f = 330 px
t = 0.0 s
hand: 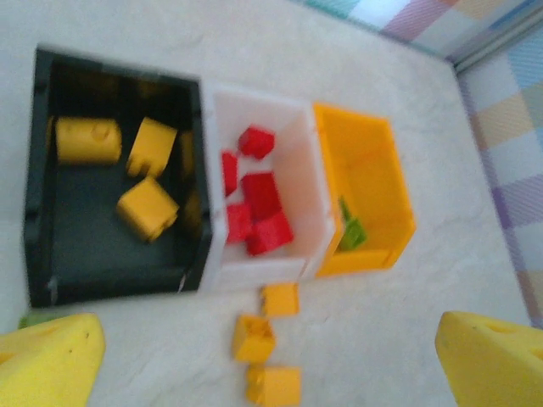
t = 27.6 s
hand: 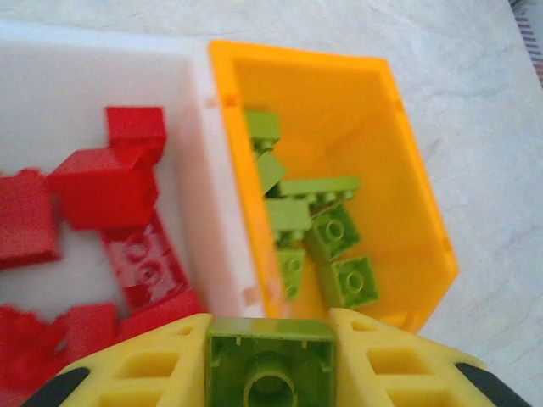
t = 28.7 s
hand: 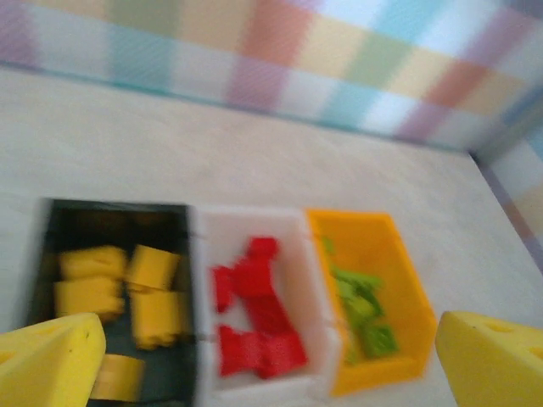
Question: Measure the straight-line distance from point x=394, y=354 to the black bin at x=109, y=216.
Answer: 32.6 cm

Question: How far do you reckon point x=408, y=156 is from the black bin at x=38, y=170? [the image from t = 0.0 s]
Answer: 50.4 cm

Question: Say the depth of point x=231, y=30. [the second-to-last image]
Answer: 27.0 cm

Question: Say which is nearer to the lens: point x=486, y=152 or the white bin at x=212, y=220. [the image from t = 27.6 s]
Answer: the white bin at x=212, y=220

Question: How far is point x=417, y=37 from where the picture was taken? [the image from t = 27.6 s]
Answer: 36.8 cm

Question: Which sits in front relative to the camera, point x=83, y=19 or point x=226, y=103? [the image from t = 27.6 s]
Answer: point x=226, y=103

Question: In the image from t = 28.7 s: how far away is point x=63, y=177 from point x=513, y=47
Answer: 70.1 cm

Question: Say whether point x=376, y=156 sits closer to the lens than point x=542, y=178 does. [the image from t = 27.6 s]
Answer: yes

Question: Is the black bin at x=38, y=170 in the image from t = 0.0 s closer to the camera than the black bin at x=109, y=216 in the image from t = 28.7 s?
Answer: yes

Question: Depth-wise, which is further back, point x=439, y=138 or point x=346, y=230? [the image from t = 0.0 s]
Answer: point x=439, y=138

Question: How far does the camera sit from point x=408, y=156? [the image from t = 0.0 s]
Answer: 54.1 cm

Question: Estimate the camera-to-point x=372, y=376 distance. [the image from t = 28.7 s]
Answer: 31.9 cm

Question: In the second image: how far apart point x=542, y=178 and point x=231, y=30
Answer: 39.1 cm

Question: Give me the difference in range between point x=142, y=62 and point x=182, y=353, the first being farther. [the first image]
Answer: 6.4 cm

